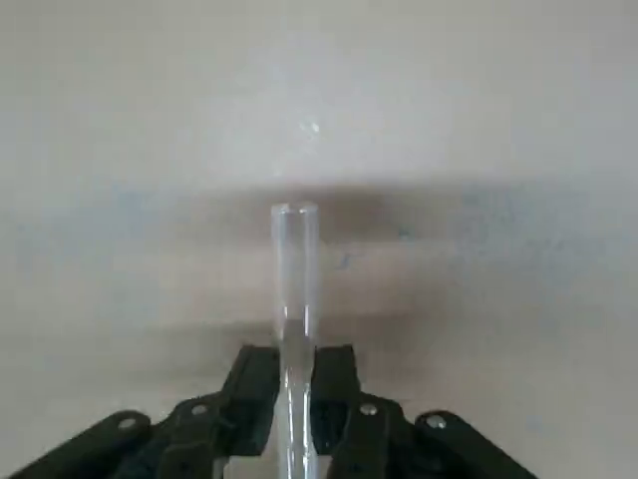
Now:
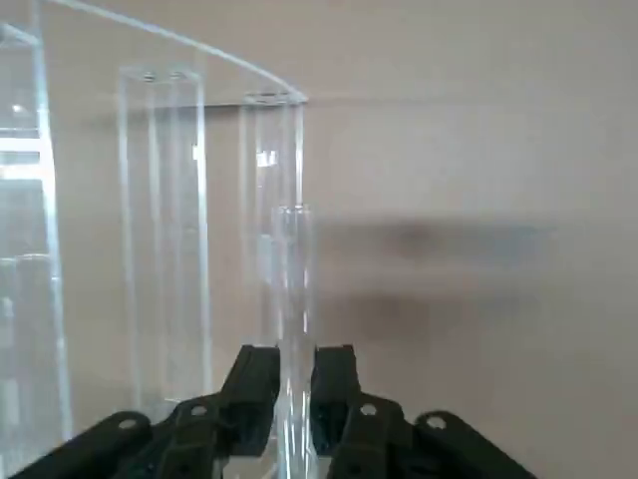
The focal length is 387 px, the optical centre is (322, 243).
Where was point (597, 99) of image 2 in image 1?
out of view
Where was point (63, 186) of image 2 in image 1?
out of view
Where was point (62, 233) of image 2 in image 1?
out of view
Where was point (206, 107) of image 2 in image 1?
out of view
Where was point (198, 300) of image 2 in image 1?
out of view
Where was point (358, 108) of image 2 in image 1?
out of view
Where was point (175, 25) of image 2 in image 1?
out of view
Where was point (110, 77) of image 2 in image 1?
out of view
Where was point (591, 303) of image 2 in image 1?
[232, 298]
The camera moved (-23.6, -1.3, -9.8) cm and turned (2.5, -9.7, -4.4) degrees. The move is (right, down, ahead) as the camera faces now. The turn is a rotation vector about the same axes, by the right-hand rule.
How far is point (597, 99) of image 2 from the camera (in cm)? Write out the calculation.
In image 1: out of view, so can't triangulate
Depth by eye ≈ 29.6 cm
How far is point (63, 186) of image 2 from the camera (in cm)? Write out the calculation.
In image 1: out of view, so can't triangulate
Depth by eye ≈ 41.2 cm
